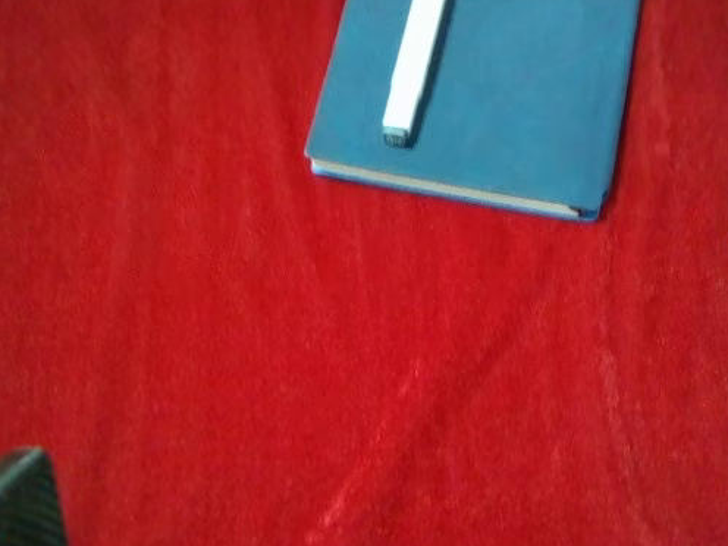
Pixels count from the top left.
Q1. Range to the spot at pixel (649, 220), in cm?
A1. 45 centimeters

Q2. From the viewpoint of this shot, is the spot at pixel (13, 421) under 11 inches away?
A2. No

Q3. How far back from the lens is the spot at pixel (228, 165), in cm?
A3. 49 centimeters

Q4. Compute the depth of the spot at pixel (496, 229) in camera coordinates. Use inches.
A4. 18 inches

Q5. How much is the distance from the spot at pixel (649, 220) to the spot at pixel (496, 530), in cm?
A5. 17 centimeters

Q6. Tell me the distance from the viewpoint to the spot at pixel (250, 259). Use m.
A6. 0.47 meters

